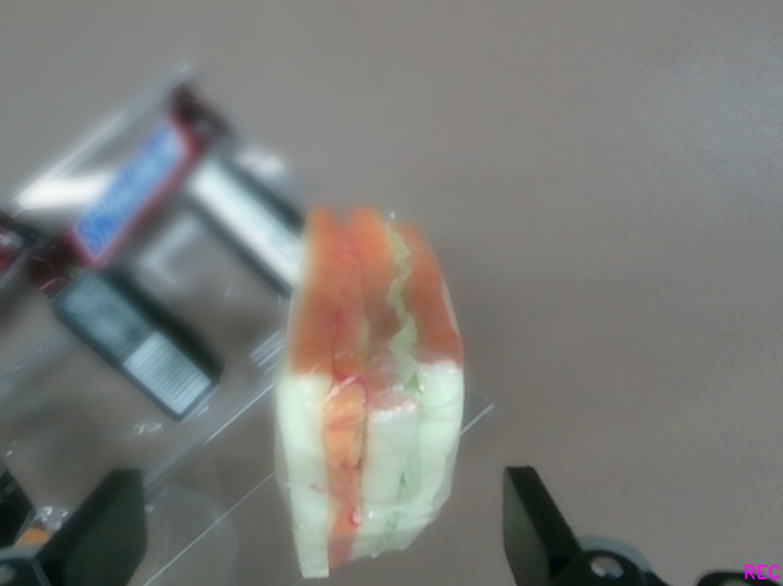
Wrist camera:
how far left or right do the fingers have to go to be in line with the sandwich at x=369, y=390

right 0.4 in

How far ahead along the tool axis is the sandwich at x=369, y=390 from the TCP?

0.4 in

